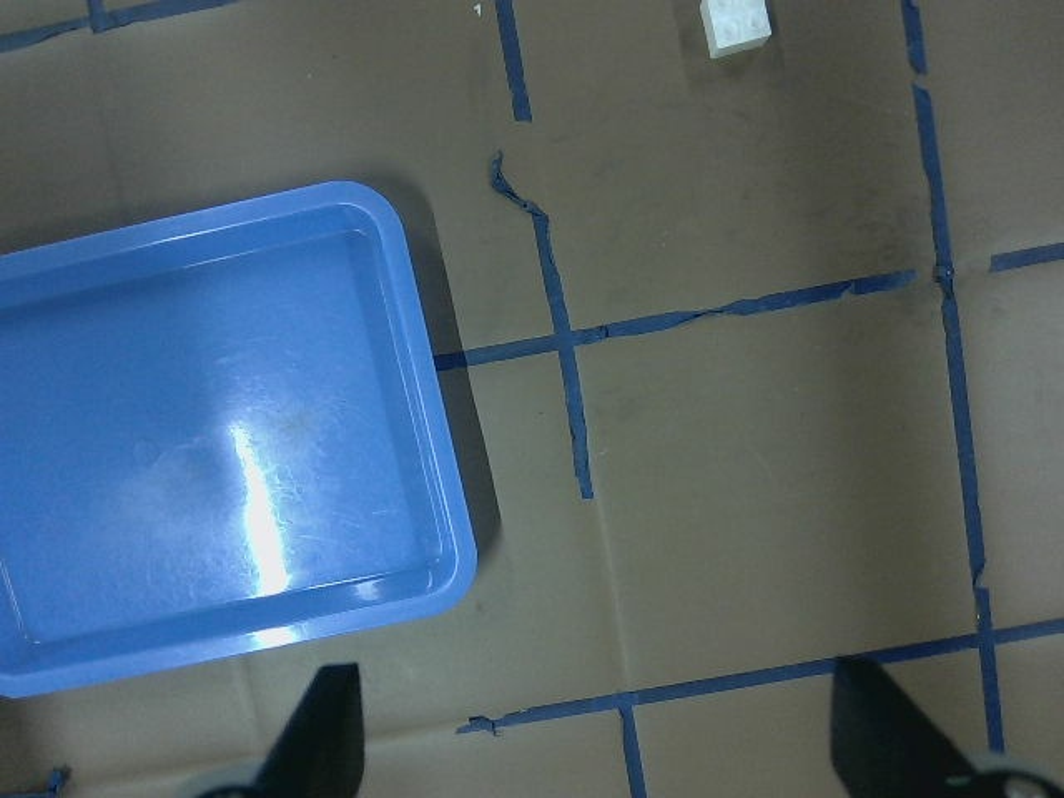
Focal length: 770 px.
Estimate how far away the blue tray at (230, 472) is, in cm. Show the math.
Actual size ≈ 26.2 cm
Edges: (152, 224), (244, 651)
Size in pixels = √((244 − 152)² + (651 − 224)²) = 437 px
Distance from the camera = focal length × actual size ÷ size in pixels = 770 × 26.2 ÷ 437 = 46.2 cm
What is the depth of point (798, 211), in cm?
47.1
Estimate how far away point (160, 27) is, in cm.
46.3
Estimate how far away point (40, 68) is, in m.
0.467
